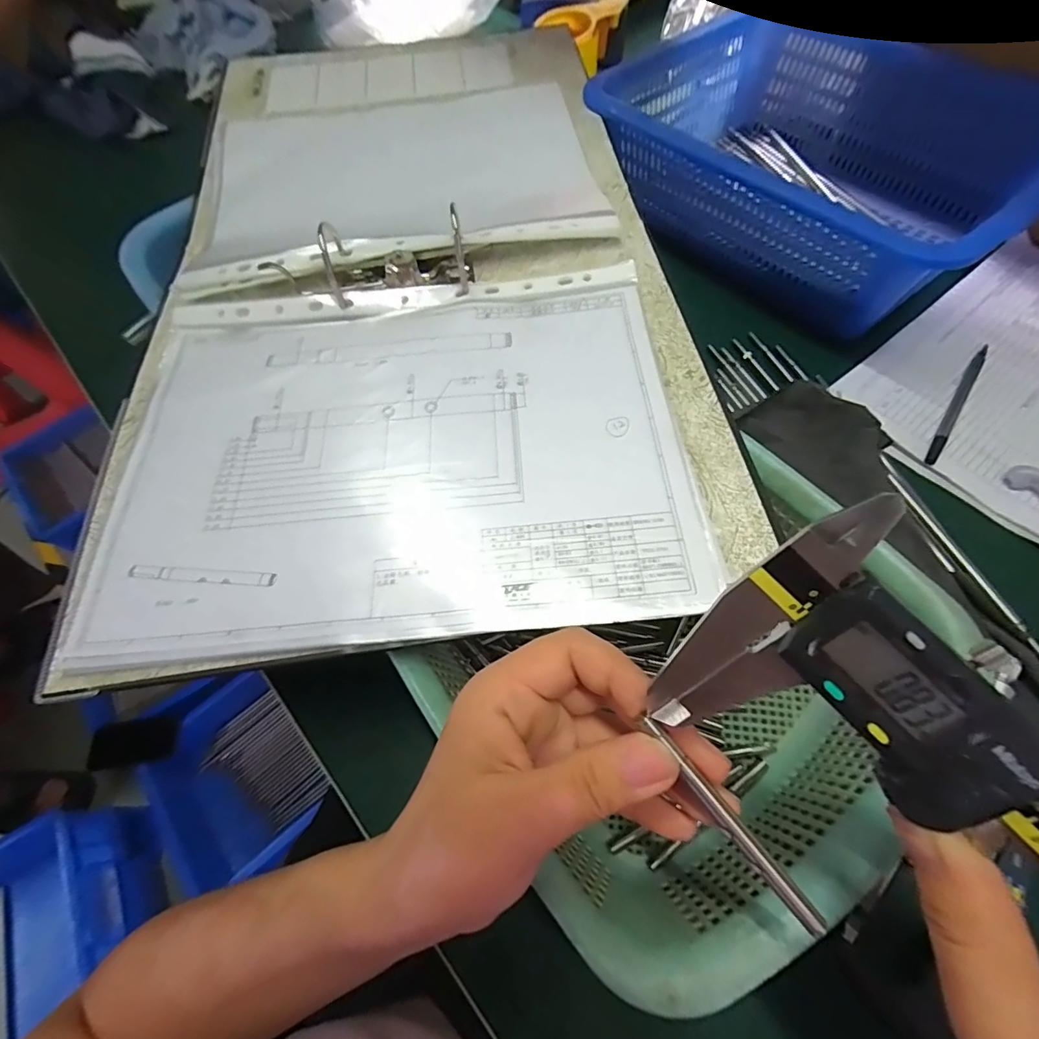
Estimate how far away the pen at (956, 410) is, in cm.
37.5
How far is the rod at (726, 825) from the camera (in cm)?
14.8
